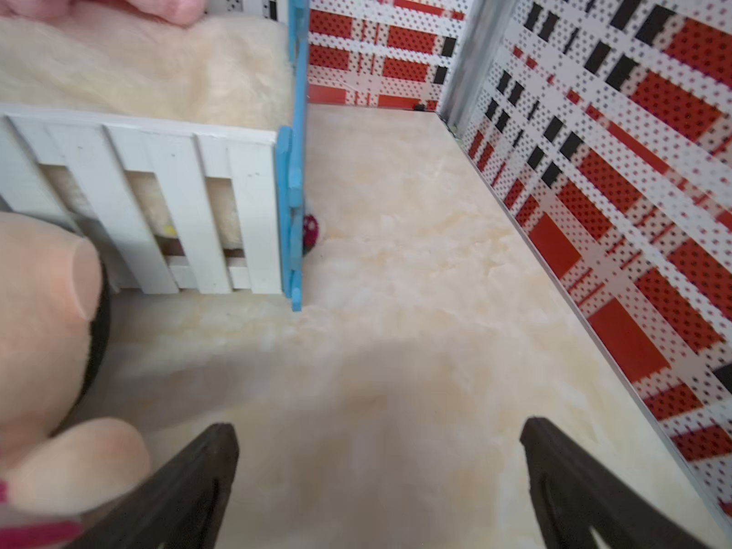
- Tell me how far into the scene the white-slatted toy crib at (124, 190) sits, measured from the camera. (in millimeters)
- Around 143 millimetres.
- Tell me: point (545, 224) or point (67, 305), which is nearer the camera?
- Point (67, 305).
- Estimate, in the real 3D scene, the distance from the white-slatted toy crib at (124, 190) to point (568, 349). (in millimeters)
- Around 309 millimetres.
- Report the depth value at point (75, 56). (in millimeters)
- Around 155 millimetres.
